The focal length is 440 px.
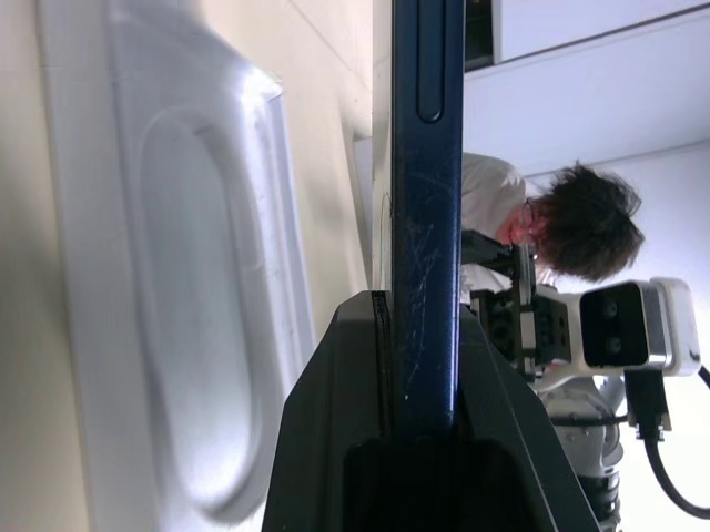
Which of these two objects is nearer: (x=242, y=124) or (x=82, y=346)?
(x=82, y=346)

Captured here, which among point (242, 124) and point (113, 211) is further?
point (242, 124)

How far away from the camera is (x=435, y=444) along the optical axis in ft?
0.197

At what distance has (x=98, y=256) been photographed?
114 millimetres

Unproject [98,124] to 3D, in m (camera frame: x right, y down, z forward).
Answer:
(-0.072, -0.040, 0.121)

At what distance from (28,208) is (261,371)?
0.105 metres

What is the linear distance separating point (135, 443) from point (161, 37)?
0.440 ft

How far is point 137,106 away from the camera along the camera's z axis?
0.135 m

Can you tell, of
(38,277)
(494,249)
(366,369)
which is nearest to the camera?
(366,369)

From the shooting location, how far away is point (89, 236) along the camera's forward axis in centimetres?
11.3

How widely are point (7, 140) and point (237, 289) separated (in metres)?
0.091

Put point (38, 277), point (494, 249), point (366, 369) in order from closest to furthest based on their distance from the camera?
point (366, 369) → point (38, 277) → point (494, 249)

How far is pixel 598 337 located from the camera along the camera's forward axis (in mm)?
221

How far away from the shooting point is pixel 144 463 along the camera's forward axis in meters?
0.117

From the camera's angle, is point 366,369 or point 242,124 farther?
point 242,124

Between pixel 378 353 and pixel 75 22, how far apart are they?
126 millimetres

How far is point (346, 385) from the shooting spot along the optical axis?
0.067 metres

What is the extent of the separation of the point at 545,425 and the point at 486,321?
19.9cm

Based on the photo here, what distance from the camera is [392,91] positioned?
60mm

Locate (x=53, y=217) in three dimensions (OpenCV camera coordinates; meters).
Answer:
(-0.074, -0.012, 0.106)

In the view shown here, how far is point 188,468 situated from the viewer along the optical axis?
0.433ft

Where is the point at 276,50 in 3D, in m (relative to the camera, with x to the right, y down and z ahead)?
(-0.044, -0.122, 0.244)

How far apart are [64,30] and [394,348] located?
0.412 ft
